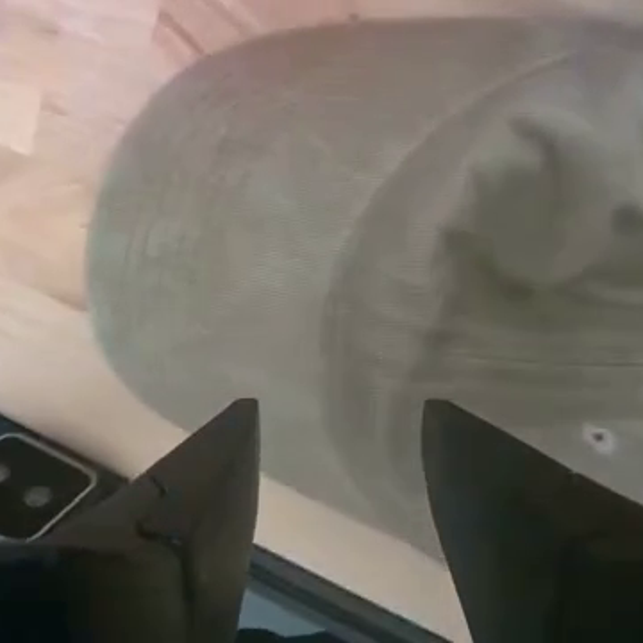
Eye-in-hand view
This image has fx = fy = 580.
If I drag the beige cap located at x=493, y=233 straight toward the small dark module located at x=11, y=481, which way does it move in the image, left or right? Answer: Left.
Cutting the print down the middle and keeping only the left piece, would you still have most of the small dark module located at x=11, y=481? Answer: Yes.
If the small dark module located at x=11, y=481 and the beige cap located at x=493, y=233 swapped places, would the small dark module located at x=11, y=481 end up closer to the camera than it is now? Answer: Yes.
